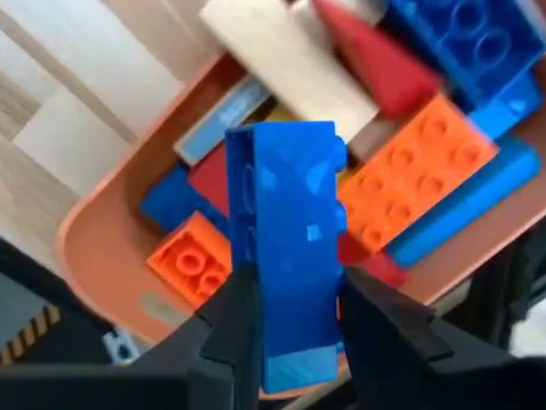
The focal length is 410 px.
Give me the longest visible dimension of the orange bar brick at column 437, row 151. 6.4 centimetres
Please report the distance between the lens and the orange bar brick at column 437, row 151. 16.3 centimetres
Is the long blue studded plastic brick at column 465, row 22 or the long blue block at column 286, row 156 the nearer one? The long blue block
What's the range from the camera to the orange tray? 19.1 centimetres
